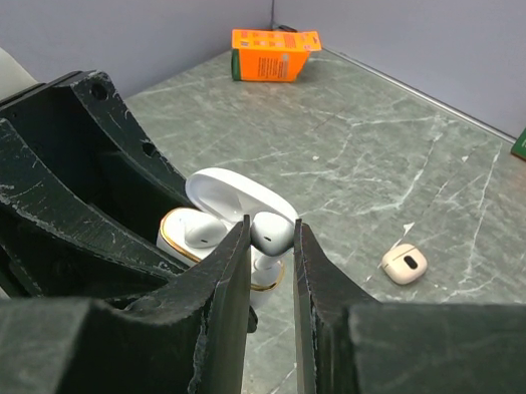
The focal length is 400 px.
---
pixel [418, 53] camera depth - 734 mm.
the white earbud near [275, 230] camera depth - 142 mm.
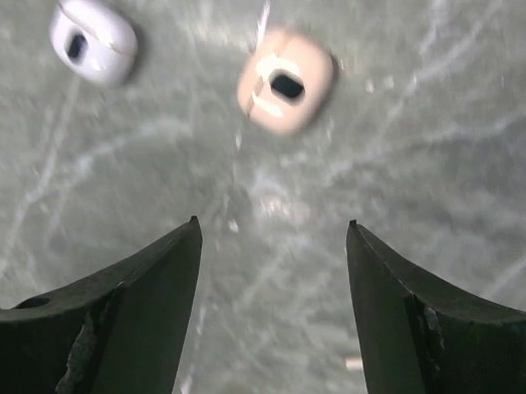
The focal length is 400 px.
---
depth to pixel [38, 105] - 293 mm.
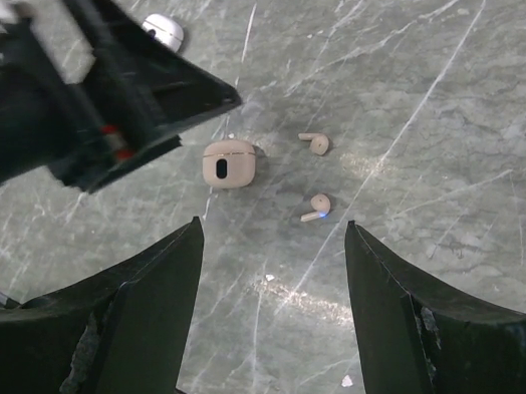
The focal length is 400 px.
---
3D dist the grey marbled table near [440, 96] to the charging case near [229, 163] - 189 mm.
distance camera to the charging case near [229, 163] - 364 mm.
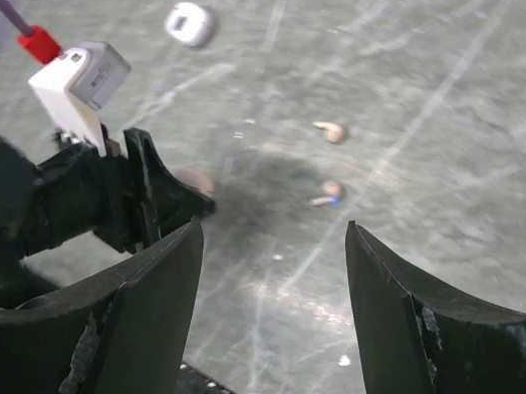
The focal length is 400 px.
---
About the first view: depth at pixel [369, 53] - 807 mm.
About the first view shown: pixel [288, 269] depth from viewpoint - 489 mm.
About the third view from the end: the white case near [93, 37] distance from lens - 237 mm.
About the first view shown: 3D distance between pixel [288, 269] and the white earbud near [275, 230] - 356 mm.
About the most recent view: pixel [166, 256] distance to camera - 109 mm.
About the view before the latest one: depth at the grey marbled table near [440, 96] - 306 mm.
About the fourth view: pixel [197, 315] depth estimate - 408 mm.
